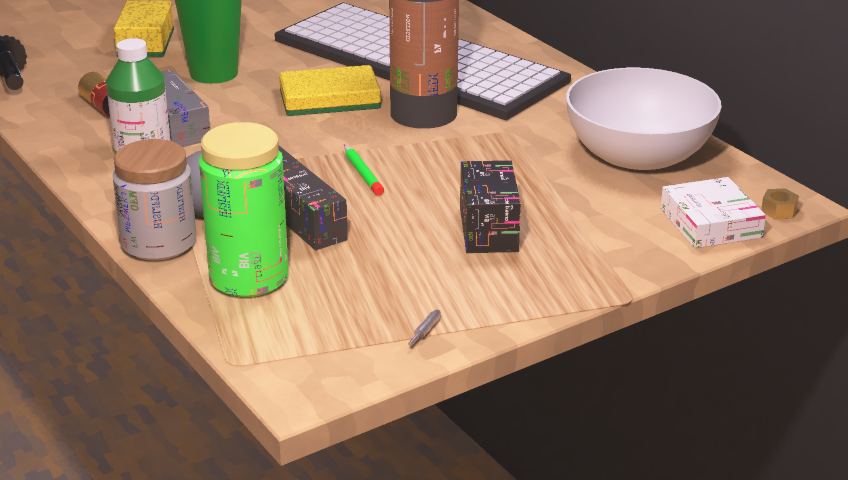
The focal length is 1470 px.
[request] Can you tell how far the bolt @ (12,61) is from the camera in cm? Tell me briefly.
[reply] The camera is separated from the bolt @ (12,61) by 172 cm.
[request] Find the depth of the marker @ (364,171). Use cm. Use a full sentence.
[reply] The distance from the camera to the marker @ (364,171) is 153 cm.
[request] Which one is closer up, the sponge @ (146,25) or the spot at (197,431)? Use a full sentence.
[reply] Between the sponge @ (146,25) and the spot at (197,431), the one closer to the camera is the sponge @ (146,25).
